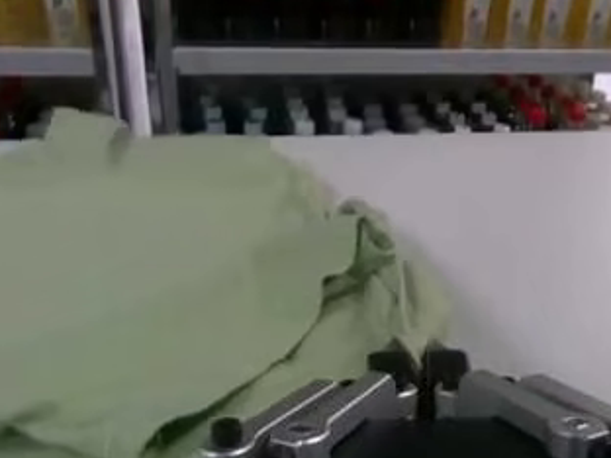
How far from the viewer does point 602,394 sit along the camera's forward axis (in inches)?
10.84

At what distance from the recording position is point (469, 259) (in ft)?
1.225

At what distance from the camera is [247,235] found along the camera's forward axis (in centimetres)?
38.9

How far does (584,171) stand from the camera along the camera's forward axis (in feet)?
1.575

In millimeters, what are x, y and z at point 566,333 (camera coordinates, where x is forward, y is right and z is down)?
(313, 132, 53)

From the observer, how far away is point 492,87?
1.292m

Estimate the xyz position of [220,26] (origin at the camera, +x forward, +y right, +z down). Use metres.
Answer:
(1.015, -0.126, -0.309)

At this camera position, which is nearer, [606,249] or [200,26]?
[606,249]

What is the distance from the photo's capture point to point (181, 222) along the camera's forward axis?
0.404 m

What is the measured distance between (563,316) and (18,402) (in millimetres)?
253

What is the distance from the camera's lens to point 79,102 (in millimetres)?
1210

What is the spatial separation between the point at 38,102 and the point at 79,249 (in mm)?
911

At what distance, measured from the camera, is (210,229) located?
1.302 feet

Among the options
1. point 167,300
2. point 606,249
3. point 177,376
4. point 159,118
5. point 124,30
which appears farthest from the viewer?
point 159,118

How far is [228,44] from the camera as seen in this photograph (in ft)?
3.293

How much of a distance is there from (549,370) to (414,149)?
0.841 ft

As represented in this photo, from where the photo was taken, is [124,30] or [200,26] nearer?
[124,30]

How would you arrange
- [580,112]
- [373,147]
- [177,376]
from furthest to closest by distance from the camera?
[580,112]
[373,147]
[177,376]

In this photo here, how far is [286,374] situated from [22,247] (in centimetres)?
17.9

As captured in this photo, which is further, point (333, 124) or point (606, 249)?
point (333, 124)

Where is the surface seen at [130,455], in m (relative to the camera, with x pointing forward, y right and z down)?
(0.252, -0.063, 0.083)

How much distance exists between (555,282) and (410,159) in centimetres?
17.7

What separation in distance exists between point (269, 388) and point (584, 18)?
98.9 centimetres
